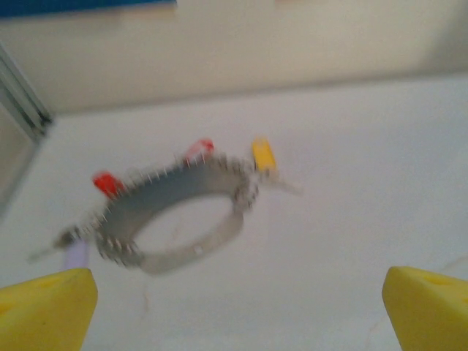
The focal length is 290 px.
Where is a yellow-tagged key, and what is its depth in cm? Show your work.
Position in the image: (264, 157)
Opposite edges: (253, 157), (272, 152)
Span in the image = sqrt((272 - 253)^2 + (157 - 152)^2) = 20 px
True span ≈ 2.3 cm
Distance from the camera = focal length * true span / span in the image = 290 * 2.3 / 20 = 33.4 cm
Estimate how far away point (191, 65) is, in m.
0.431
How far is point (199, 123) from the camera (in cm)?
40.2
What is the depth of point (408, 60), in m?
0.446
